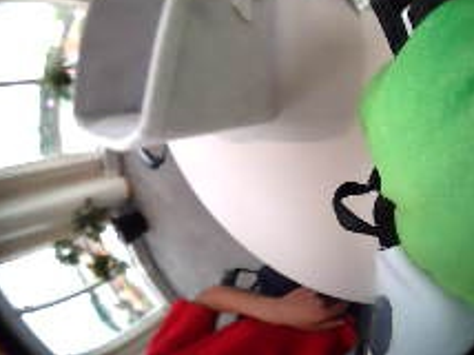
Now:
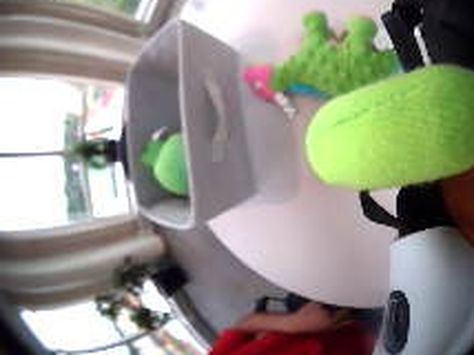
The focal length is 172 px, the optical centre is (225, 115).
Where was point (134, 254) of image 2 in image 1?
[96, 196]
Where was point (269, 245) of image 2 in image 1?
[288, 219]
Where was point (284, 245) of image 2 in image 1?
[315, 221]
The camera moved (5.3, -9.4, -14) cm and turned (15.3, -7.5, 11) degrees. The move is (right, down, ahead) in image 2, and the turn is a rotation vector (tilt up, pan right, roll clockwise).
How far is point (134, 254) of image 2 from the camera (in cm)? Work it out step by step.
Match in image 1: (96, 196)
Lens distortion: too large to triangulate
Depth ≈ 167.6 cm
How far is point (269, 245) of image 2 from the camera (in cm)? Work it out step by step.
Match in image 1: (288, 219)
Lens distortion: too large to triangulate
Depth ≈ 28.8 cm
